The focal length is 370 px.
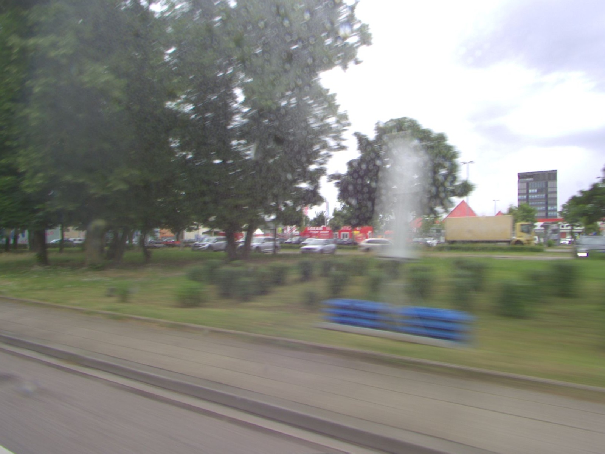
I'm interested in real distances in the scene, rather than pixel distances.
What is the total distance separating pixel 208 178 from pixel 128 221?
4.32m

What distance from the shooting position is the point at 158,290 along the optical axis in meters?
11.1

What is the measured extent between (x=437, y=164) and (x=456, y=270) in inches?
472

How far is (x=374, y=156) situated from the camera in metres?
21.0

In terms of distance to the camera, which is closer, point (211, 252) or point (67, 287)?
point (67, 287)

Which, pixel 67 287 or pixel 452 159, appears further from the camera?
pixel 452 159

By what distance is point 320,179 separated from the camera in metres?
27.7

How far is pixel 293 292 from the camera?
33.5ft

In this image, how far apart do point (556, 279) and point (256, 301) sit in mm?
6977

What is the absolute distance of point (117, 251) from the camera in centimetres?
2061

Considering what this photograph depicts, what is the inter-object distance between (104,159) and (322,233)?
2025 inches

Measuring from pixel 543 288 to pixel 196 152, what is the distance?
1637 centimetres

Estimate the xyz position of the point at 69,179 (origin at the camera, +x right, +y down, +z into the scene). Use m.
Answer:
(-9.31, -1.80, 15.36)

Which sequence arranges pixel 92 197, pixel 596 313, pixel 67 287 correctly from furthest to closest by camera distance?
pixel 92 197 → pixel 67 287 → pixel 596 313

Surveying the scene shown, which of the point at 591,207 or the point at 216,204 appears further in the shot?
the point at 591,207

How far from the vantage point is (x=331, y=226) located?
6528 cm

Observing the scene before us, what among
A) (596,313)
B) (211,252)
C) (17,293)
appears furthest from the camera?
(211,252)

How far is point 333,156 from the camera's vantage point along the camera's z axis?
22.4 metres

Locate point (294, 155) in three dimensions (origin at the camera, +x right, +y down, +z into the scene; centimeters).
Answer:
(-45, -394, 2148)

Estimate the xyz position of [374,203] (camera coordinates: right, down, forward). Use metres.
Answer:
(4.52, -1.41, 23.00)

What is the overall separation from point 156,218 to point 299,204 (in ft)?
44.1

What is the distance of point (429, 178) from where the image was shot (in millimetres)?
20532

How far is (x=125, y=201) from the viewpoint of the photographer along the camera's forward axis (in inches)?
726
